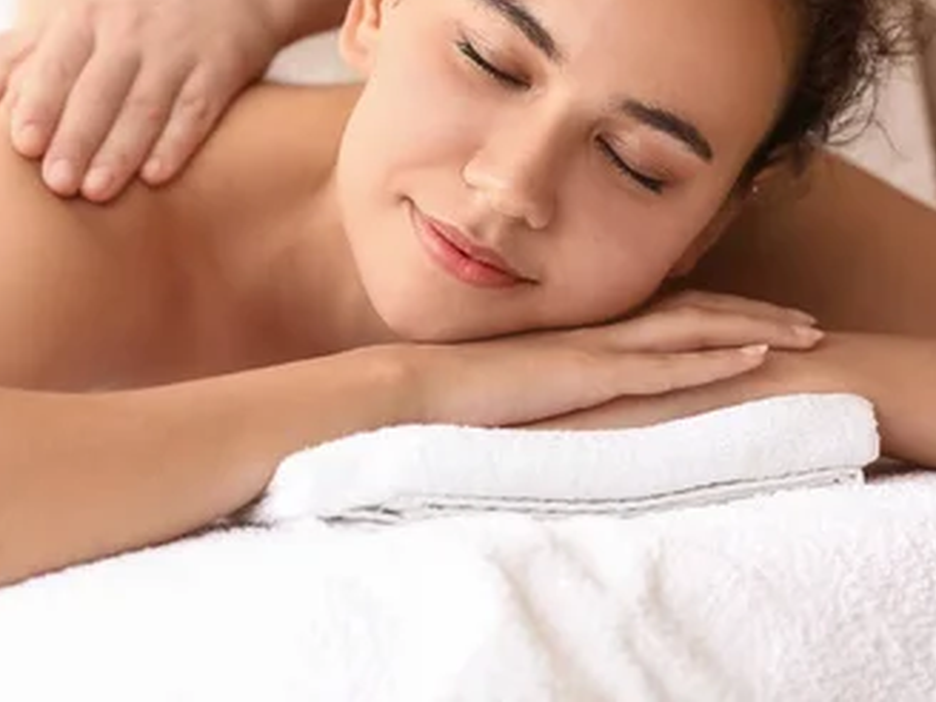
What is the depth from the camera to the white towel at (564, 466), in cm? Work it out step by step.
Edges: (266, 487), (878, 442)
Real span across the view ≈ 22.5 cm
Span in pixels = √((878 − 266)² + (487 − 442)²) = 614 px
Focal length ≈ 4270 px
Distance from the camera = focal length × real span ÷ span in pixels = 4270 × 22.5 ÷ 614 = 156.5 cm
